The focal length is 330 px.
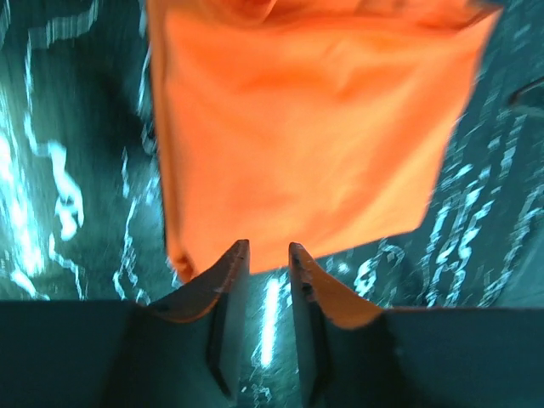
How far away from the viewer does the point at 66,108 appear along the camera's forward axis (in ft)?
0.530

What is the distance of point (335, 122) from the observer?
0.221m

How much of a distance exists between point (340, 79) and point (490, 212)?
317mm

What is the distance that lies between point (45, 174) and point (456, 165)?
1.142ft

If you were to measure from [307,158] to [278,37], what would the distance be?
0.251ft

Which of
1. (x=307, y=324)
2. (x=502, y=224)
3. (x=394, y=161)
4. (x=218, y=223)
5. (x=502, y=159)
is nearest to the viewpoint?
(x=307, y=324)

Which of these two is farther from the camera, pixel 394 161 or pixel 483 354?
pixel 394 161

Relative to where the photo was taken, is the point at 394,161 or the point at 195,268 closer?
the point at 195,268

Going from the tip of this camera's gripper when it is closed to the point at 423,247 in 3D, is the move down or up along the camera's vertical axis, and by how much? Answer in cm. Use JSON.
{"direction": "down", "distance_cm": 2.6}

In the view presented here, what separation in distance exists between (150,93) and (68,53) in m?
0.039

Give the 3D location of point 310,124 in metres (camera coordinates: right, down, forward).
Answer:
(0.024, -0.053, 0.213)

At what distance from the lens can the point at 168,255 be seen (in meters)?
0.220

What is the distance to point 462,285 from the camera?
458 mm

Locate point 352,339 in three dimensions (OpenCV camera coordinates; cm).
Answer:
(1.1, 1.8, 4.4)

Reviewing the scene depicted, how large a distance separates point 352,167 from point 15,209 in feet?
0.684

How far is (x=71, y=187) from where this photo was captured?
0.177 m

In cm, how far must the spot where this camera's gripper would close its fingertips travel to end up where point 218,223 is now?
7.4

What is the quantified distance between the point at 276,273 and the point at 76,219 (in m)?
0.153

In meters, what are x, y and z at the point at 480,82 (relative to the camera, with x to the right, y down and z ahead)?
(0.190, -0.114, 0.301)

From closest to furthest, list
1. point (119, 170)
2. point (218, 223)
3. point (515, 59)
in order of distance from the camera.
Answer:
point (119, 170) < point (218, 223) < point (515, 59)

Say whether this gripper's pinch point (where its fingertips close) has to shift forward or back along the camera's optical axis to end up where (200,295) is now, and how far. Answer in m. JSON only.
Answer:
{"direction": "back", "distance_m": 0.064}

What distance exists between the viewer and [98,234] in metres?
0.194

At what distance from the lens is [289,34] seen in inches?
7.20

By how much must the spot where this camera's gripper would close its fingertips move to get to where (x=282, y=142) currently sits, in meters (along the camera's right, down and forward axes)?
(0.008, -0.060, 0.061)

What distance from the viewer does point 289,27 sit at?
0.182 m

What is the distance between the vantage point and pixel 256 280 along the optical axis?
268 millimetres

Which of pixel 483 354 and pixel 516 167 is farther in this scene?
pixel 516 167
